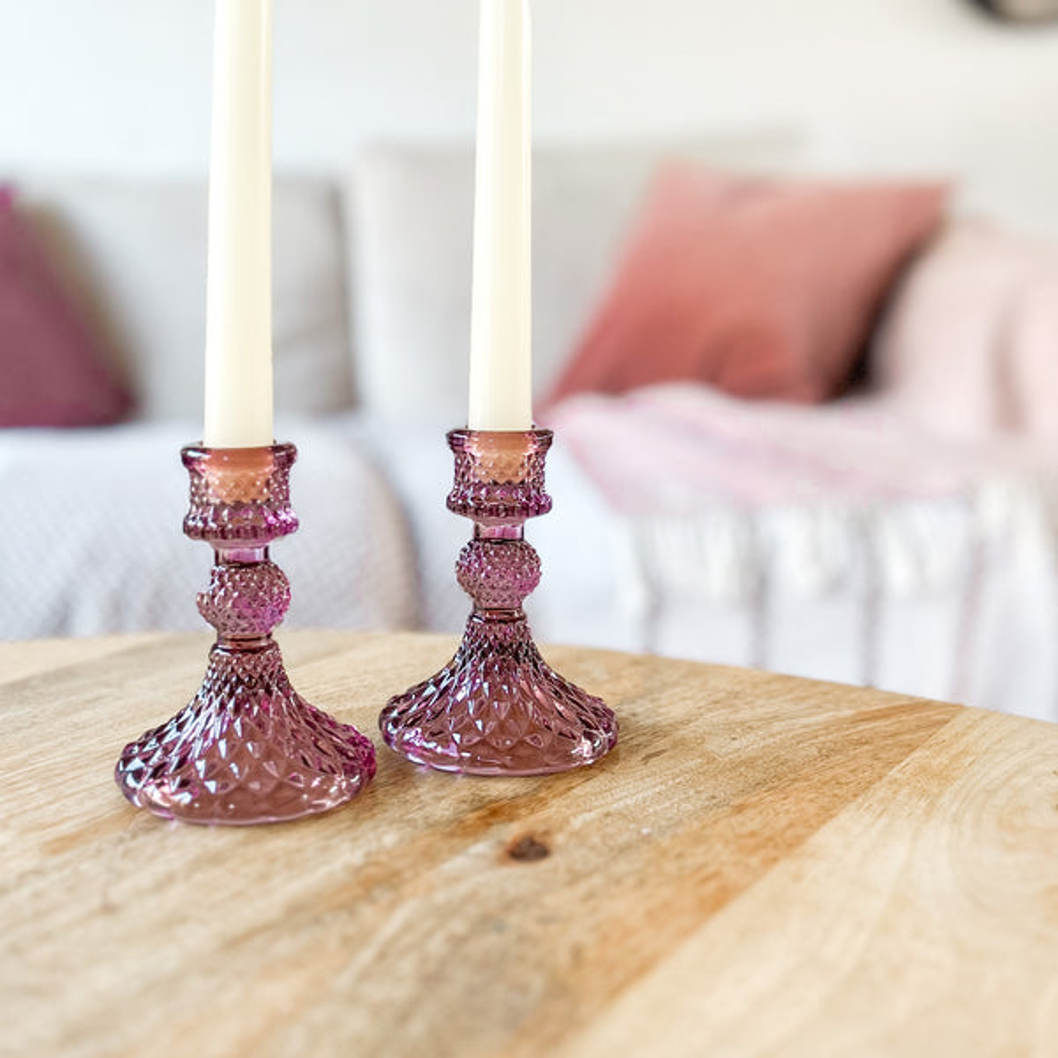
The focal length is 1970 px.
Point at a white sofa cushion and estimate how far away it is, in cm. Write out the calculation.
Pixel: (439, 256)
Endpoints: (358, 323), (789, 133)
Apparent span = √((789 − 358)² + (323 − 133)²) = 471 px
Real span ≈ 64.9 cm
Depth = focal length × real span ÷ apparent span = 1970 × 64.9 ÷ 471 = 271.5 cm
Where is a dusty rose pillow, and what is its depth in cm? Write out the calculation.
Pixel: (752, 284)
Endpoints: (551, 397), (942, 207)
Apparent span = √((942 − 551)² + (397 − 207)²) = 435 px
Real span ≈ 56.1 cm
Depth = focal length × real span ÷ apparent span = 1970 × 56.1 ÷ 435 = 254.1 cm
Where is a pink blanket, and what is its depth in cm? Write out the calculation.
Pixel: (766, 452)
Endpoints: (558, 438), (1044, 462)
Apparent span = √((1044 − 558)² + (462 − 438)²) = 487 px
Real span ≈ 52.1 cm
Depth = focal length × real span ÷ apparent span = 1970 × 52.1 ÷ 487 = 210.8 cm
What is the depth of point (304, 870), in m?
1.186
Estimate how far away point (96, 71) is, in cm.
288.3
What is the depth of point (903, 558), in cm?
196.8
